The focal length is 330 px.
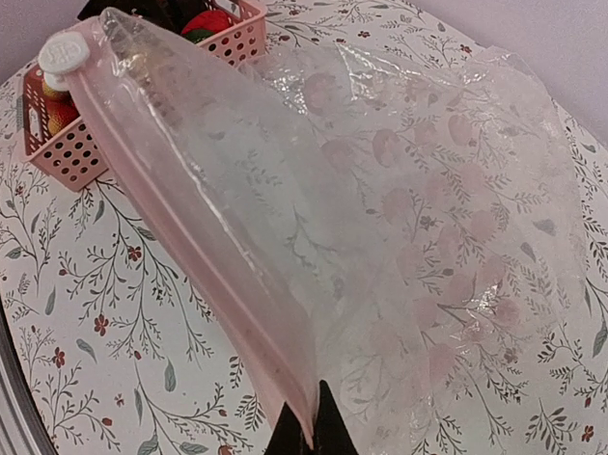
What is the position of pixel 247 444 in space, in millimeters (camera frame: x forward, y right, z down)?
(207, -42, 163)

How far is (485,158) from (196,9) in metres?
0.404

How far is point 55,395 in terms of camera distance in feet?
0.718

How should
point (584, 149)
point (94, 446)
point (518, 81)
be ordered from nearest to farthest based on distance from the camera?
point (94, 446) → point (584, 149) → point (518, 81)

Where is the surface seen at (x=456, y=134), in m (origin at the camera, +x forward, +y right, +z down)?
(0.312, 0.161, -0.098)

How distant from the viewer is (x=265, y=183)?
0.298 meters

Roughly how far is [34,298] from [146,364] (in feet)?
0.523

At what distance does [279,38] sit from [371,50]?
12.4 cm

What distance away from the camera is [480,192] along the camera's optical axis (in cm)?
28.3

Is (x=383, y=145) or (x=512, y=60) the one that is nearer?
(x=383, y=145)

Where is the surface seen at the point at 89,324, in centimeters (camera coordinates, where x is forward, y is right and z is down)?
(24.8, -19.6, 8.9)

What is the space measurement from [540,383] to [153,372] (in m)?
0.324

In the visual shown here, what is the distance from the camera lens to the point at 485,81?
13.60 inches

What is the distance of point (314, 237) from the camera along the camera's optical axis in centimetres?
27.7

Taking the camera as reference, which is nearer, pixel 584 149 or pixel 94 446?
pixel 94 446

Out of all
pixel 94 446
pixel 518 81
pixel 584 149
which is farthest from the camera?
pixel 518 81

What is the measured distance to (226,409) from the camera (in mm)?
219

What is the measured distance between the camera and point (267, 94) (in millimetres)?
337

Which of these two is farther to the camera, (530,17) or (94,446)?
(530,17)

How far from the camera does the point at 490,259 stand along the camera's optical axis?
256 millimetres

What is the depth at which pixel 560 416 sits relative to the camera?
19.2cm

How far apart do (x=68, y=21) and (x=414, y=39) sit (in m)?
0.700

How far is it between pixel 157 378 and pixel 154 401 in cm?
2.0
